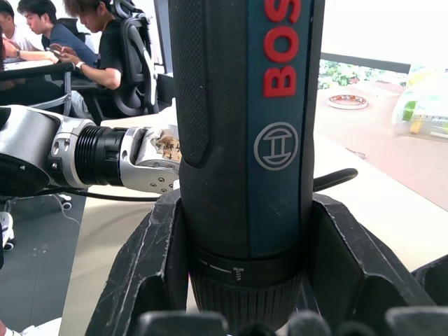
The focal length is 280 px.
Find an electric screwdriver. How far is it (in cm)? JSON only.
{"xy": [246, 55], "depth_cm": 5.7}
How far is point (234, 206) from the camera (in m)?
0.07
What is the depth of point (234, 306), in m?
0.08
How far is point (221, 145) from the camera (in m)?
0.06
